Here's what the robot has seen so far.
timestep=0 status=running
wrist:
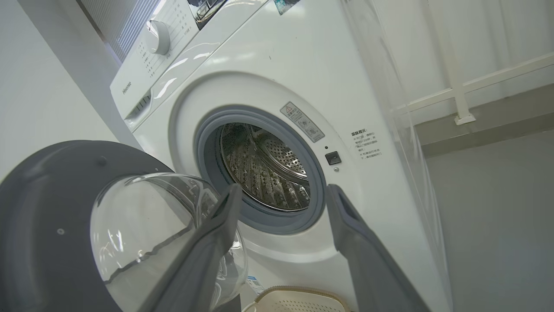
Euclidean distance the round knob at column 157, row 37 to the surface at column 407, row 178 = 0.462 metres.
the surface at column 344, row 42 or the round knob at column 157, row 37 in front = The surface at column 344, row 42.
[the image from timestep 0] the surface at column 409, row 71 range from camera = 0.927 metres.
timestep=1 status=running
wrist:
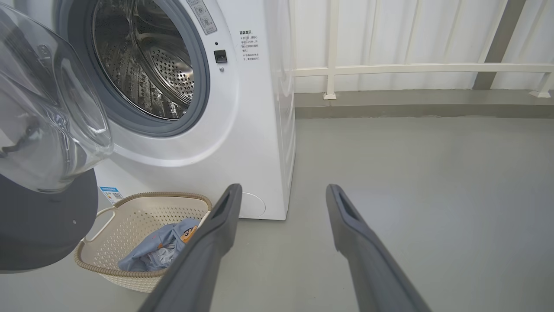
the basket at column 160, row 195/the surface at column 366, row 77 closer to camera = The basket at column 160, row 195.
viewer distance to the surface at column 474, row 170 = 0.718 metres.
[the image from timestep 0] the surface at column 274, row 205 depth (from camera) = 0.587 metres.
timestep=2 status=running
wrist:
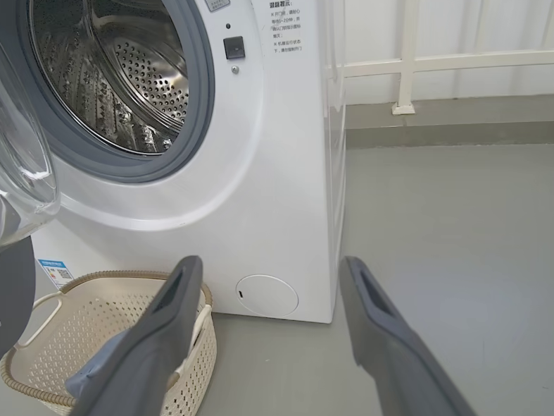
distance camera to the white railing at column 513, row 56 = 1.009 metres.
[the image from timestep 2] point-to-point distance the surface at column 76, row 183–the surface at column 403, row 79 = 0.972 metres.
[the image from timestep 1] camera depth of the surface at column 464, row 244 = 0.507 metres.
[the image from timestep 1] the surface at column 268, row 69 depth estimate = 0.375 metres.
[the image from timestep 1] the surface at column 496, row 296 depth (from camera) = 0.403 metres.
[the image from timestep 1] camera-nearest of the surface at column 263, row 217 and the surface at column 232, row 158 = The surface at column 232, row 158.
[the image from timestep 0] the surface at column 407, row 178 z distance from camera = 0.305 metres.
